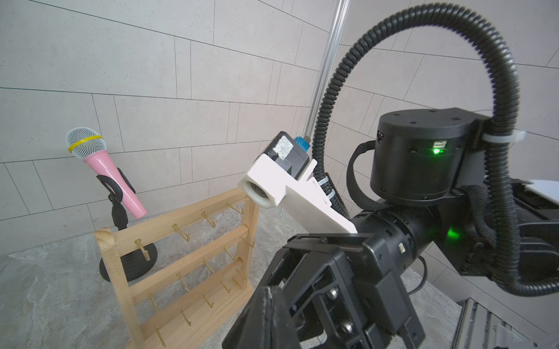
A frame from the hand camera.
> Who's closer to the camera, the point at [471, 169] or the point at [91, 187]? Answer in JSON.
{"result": "point at [471, 169]"}
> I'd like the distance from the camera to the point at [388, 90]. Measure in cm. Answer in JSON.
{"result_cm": 64.1}
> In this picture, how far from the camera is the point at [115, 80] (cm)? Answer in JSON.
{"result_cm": 42.2}
